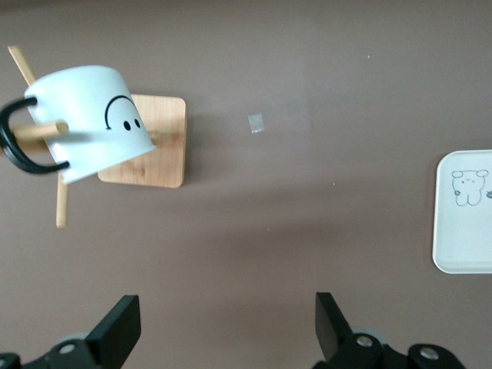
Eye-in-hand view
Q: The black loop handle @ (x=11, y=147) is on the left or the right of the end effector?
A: Left.
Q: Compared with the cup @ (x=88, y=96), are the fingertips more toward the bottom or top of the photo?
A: Bottom.
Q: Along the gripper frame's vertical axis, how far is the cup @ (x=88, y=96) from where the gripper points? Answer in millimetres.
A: 135 millimetres up.
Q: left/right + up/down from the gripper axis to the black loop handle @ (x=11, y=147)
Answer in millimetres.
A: 176 millimetres left, then 87 millimetres up.
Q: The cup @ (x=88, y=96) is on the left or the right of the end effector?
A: Left.
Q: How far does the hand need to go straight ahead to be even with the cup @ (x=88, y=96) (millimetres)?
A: Approx. 115 millimetres.
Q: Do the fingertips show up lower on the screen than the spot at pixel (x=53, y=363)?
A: No.
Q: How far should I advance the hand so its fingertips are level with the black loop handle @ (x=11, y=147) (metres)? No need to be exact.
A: Approx. 0.07 metres.
